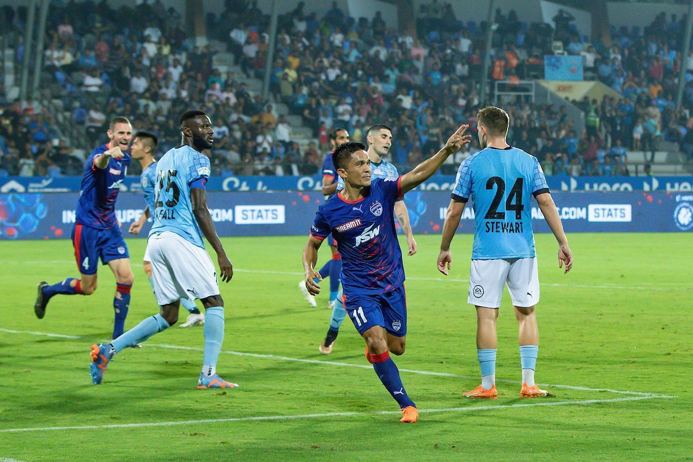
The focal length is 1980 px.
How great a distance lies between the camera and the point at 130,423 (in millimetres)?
13073

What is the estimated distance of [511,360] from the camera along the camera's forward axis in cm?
1813

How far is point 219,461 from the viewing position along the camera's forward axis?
35.8ft

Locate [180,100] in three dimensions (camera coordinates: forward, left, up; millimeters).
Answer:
(61765, 5190, 4088)

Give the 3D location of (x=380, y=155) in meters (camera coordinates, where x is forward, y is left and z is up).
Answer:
(21.11, -0.37, 0.81)

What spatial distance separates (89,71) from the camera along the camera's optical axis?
2380 inches

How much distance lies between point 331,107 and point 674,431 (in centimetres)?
5576

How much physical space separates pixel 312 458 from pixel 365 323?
2.40 metres

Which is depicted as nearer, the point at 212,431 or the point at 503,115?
the point at 212,431

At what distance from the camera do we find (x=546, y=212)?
14817 millimetres

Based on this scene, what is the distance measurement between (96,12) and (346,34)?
41.9 ft

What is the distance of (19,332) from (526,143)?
50.3m

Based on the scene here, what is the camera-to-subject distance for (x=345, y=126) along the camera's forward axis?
67.2m

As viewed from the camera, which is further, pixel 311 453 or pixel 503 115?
pixel 503 115

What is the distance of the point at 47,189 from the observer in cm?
5154

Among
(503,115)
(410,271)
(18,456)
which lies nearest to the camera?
(18,456)

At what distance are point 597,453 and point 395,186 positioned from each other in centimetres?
323

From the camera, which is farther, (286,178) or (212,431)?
(286,178)

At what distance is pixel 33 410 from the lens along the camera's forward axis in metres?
14.0

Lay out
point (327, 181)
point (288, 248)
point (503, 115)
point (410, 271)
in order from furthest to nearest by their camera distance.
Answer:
point (288, 248) → point (410, 271) → point (327, 181) → point (503, 115)

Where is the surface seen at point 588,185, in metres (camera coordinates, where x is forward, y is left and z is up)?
(62.91, -7.69, 1.46)

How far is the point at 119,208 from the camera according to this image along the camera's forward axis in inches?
1929

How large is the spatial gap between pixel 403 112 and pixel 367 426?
56.0m
